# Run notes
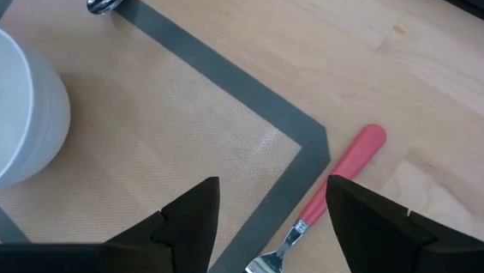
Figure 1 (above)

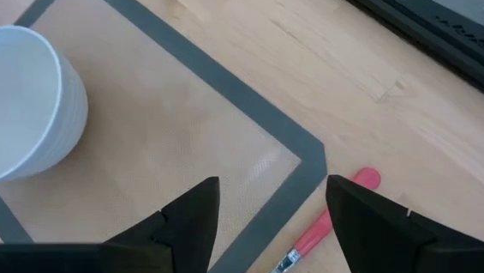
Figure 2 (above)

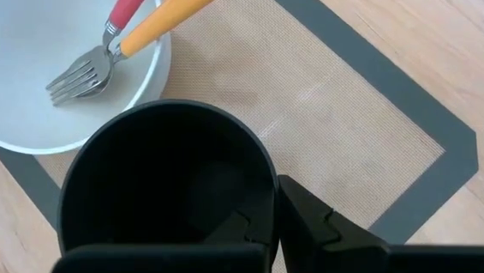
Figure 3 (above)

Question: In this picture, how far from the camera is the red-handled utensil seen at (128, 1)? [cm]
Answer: 16.9 centimeters

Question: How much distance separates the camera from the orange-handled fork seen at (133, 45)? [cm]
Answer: 16.4 centimeters

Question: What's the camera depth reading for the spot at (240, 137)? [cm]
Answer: 10.7 centimeters

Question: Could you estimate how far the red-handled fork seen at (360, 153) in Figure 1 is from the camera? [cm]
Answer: 22.2 centimeters

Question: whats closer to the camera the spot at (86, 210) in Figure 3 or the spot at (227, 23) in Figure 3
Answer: the spot at (86, 210) in Figure 3

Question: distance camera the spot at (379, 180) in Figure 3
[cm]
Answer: 21.0 centimeters

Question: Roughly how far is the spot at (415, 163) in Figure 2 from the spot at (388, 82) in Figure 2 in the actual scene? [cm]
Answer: 7.7 centimeters

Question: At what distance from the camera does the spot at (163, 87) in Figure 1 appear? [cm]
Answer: 27.4 centimeters

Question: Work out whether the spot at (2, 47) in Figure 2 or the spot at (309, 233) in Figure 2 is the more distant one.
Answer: the spot at (2, 47) in Figure 2

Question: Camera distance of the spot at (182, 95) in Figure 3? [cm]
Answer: 23.0 centimeters

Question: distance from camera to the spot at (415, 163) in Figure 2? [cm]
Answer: 23.7 centimeters

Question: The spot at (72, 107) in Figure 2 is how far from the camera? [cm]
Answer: 25.3 centimeters

